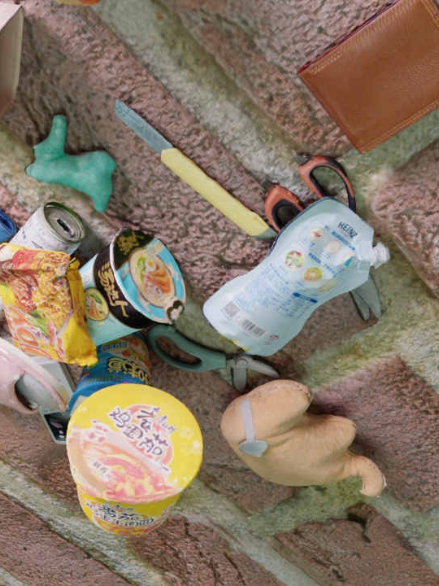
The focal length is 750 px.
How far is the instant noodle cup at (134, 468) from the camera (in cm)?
78.3
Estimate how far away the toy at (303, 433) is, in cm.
92.6
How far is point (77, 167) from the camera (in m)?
0.73
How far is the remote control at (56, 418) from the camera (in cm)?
97.0
